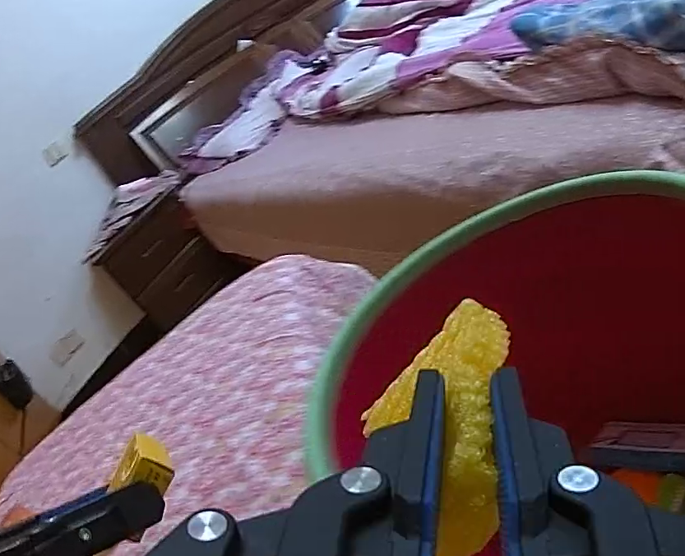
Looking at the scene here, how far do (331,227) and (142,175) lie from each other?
144.2cm

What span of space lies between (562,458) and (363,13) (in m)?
1.88

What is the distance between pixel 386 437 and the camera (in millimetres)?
99

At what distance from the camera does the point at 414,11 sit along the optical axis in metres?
1.54

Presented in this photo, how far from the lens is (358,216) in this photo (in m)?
0.98

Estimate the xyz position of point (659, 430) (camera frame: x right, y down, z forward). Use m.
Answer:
(0.249, 0.130, 0.337)

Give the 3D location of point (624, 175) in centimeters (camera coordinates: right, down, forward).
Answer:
(15.4, -5.7, 24.4)

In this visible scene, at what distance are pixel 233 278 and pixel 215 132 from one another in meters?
0.63

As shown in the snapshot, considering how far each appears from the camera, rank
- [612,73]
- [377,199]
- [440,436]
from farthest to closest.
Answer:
1. [377,199]
2. [612,73]
3. [440,436]

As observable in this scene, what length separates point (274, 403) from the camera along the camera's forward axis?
33.4 centimetres

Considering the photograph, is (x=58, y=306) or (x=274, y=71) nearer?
(x=58, y=306)

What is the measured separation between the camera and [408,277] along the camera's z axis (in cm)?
31.4

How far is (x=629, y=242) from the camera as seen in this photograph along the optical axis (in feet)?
0.86

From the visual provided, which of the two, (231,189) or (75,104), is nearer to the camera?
(231,189)

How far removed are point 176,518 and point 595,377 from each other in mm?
328

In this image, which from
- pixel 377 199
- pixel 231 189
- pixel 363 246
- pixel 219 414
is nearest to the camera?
pixel 219 414

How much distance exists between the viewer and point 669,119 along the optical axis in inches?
18.56

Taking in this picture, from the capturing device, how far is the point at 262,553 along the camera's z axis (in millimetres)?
72

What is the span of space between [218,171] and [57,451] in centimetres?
148.8

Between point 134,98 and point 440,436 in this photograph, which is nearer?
point 440,436

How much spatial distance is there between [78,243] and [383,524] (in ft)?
7.67

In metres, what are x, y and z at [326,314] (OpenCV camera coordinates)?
(-0.014, 0.032, 0.445)

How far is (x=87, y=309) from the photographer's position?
6.920 ft
